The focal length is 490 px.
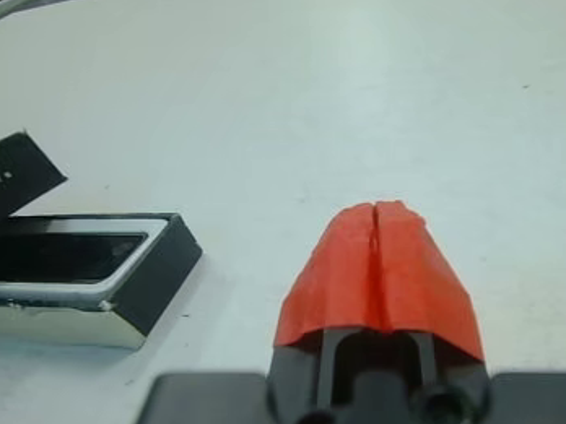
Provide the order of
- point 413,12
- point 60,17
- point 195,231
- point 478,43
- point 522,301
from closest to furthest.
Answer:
point 522,301 → point 195,231 → point 478,43 → point 413,12 → point 60,17

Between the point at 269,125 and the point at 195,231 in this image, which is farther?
the point at 269,125

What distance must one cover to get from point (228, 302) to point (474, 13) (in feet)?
0.795

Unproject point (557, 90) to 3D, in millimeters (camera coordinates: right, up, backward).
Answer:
(121, 55, -205)

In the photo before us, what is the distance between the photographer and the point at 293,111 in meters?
0.276

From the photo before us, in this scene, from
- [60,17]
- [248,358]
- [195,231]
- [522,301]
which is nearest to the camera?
[522,301]

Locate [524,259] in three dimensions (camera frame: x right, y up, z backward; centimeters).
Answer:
(7.4, -1.4, -13.9)

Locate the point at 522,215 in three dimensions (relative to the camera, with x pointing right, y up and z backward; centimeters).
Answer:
(8.1, -0.1, -15.4)

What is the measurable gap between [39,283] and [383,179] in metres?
0.131

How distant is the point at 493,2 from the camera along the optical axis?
303mm

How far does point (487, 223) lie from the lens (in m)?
0.157

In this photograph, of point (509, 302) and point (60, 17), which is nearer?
point (509, 302)

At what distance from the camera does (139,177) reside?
274 millimetres

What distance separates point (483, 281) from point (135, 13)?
20.73 inches

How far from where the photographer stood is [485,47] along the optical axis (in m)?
0.259

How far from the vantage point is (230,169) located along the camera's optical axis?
24.9 cm

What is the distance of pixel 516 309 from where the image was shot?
0.126 m

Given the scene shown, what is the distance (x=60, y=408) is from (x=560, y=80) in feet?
0.773

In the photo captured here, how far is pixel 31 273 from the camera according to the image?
0.636ft

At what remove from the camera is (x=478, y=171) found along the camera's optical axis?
0.180 metres

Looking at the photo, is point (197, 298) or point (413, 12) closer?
point (197, 298)

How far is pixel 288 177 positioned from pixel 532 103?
0.372 ft

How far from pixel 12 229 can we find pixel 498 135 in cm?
20.7
